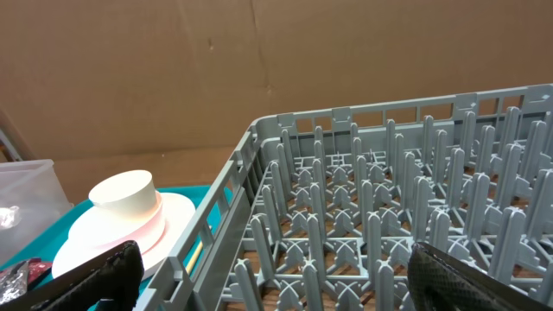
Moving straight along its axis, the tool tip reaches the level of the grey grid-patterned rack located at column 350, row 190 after 28.5 centimetres.
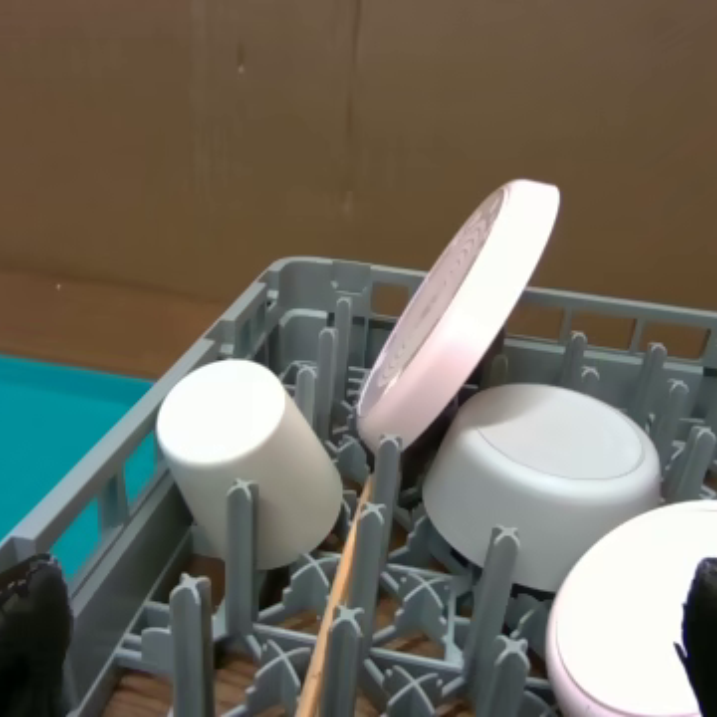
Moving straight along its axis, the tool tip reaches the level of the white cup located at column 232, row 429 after 15.7 centimetres.
